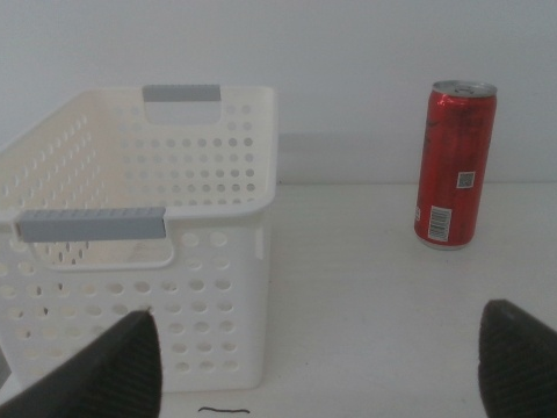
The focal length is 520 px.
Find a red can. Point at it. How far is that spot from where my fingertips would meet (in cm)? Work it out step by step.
Where the fingertips would meet: at (325, 337), depth: about 11.9 cm
Red can: at (454, 165), depth: about 44.3 cm
Ahead = object depth - fingertip depth = 44.3 - 11.9 = 32.4 cm
Right of the fingertips: about 11.9 cm
Down from the fingertips: about -6.8 cm
Total distance = sqrt(ahead^2 + right^2 + down^2) = sqrt(32.4^2 + 11.9^2 + (-6.8)^2) = 35.2 cm
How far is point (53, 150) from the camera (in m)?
0.419
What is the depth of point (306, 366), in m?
0.368
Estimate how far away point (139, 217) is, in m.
0.258
